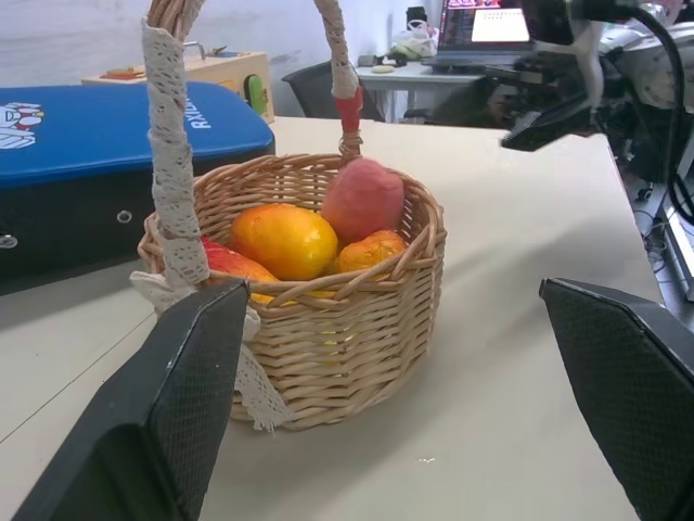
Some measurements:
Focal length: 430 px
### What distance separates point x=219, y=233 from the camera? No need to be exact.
about 34 centimeters

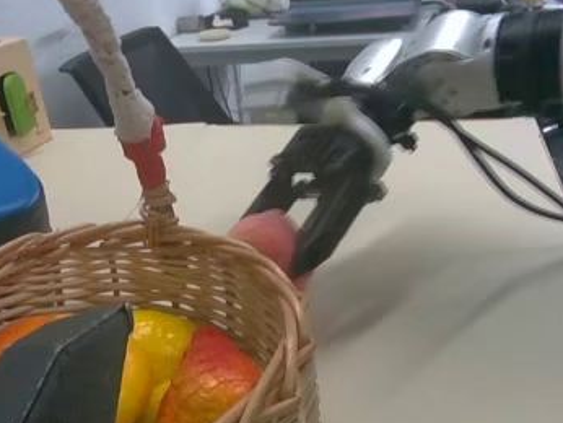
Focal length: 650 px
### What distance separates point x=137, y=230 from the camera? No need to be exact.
about 34 centimeters

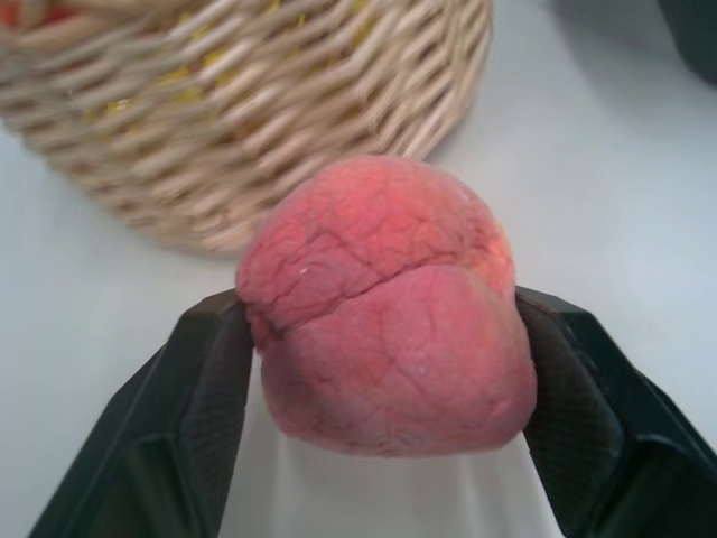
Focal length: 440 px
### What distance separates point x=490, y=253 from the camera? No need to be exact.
about 9 centimeters

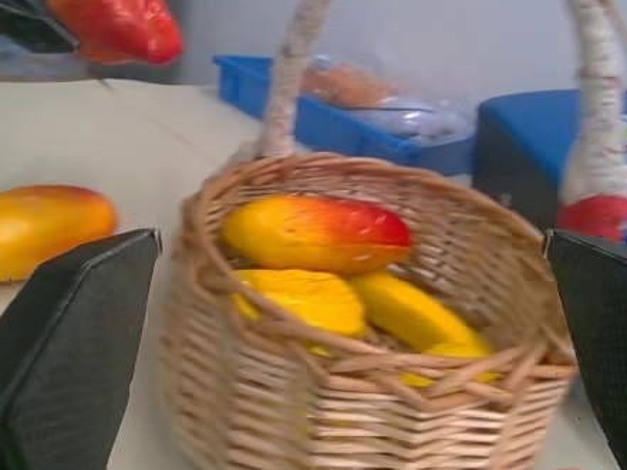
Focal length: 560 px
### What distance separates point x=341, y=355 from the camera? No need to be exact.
about 19 centimeters

